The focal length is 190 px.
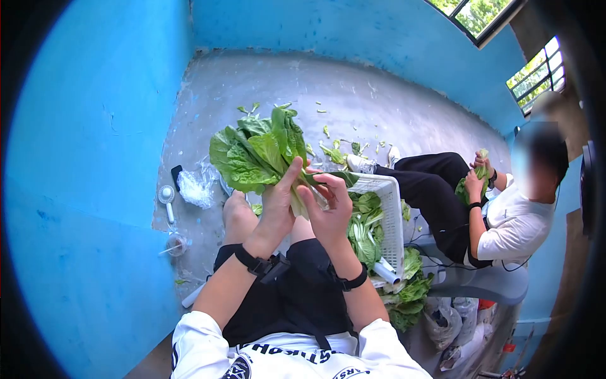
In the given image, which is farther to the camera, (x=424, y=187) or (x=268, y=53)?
(x=268, y=53)

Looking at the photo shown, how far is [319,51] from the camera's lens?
1.41m

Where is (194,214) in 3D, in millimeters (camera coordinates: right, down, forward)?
(-576, 127, 935)

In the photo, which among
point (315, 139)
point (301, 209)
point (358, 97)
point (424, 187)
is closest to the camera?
point (301, 209)

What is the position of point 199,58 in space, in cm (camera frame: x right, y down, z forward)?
(-81.6, -107.1, 113.9)

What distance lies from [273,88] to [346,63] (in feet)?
2.70

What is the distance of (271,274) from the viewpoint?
35.9 centimetres

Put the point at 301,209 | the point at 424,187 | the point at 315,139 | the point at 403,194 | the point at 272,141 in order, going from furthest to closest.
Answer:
the point at 315,139 → the point at 403,194 → the point at 424,187 → the point at 301,209 → the point at 272,141

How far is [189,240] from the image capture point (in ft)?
2.87

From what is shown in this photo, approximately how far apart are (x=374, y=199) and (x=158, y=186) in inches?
48.71

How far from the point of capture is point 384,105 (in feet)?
4.87

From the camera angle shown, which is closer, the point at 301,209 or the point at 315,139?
the point at 301,209

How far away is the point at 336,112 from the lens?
4.354ft

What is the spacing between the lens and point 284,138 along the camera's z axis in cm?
31.6

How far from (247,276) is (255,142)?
23.4 centimetres

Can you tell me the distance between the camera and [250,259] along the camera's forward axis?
31.5 centimetres

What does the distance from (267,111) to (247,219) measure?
3.062ft

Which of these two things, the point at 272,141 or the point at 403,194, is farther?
the point at 403,194

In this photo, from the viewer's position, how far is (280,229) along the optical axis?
1.101 ft

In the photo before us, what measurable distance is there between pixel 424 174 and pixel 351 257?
2.502 ft

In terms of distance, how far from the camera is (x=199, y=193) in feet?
2.98

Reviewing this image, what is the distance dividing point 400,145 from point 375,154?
0.30 meters

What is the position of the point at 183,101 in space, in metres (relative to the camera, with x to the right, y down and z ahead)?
(-0.806, -0.615, 1.052)
